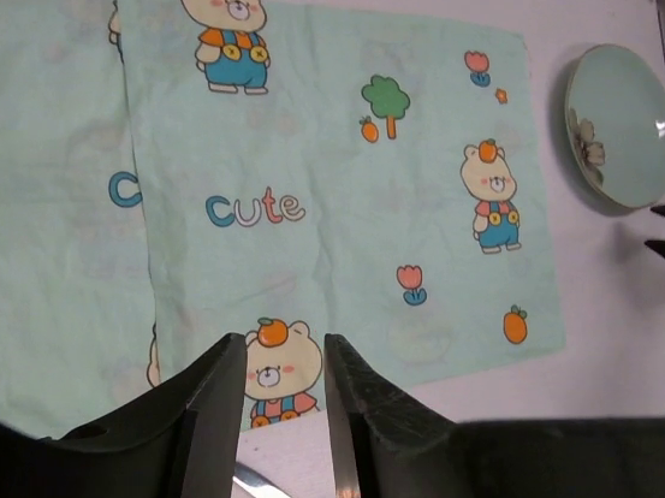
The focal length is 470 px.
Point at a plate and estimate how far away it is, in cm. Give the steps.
Pixel: (622, 128)
Opposite edges: (603, 45), (638, 208)
Size in the image = sqrt((638 - 603)^2 + (208 - 45)^2) = 167 px
True size: about 20.1 cm
Depth = focal length * true size / size in the image = 470 * 20.1 / 167 = 56.6 cm
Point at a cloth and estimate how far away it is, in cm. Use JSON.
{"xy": [319, 164], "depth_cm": 41.2}
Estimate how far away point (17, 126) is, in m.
0.324
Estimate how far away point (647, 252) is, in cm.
58.7
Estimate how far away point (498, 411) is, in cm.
47.5
